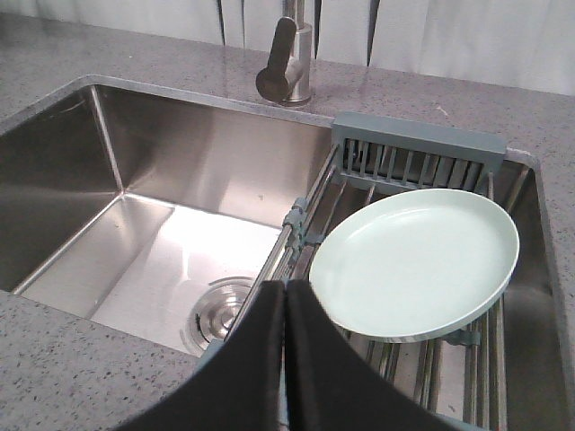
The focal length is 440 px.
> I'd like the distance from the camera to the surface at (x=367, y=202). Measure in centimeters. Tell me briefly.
I'd say 53.2 cm.
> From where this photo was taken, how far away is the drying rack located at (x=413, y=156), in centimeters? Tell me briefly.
It's roughly 52.2 cm from the lens.
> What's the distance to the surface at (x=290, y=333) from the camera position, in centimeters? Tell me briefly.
It's roughly 9.3 cm from the lens.
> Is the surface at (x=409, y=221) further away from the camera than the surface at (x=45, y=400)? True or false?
True.
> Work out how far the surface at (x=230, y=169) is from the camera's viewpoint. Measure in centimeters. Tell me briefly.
Somewhere near 64.3 cm.
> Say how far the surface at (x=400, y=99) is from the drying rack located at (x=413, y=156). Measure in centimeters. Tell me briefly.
The distance is about 10.2 cm.
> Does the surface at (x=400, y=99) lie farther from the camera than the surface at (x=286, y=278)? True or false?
True.
